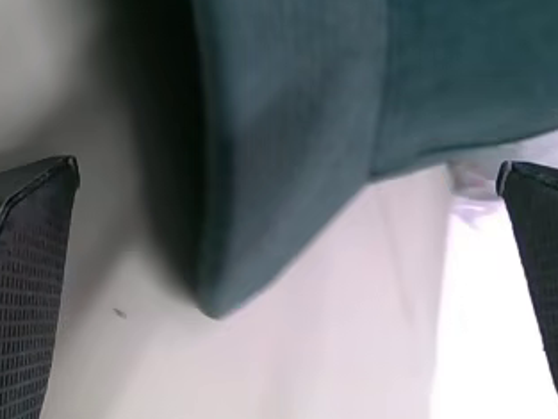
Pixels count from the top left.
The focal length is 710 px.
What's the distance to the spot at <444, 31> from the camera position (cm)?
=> The spot at <444, 31> appears at a camera distance of 16.8 centimetres.
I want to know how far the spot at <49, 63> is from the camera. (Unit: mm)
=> In camera coordinates, the spot at <49, 63> has a depth of 105 millimetres.
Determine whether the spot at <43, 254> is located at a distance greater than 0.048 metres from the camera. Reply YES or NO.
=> YES
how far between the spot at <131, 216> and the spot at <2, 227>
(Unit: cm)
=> The distance separating the spot at <131, 216> and the spot at <2, 227> is roughly 5.9 centimetres.
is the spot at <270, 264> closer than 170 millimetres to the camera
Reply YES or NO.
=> YES
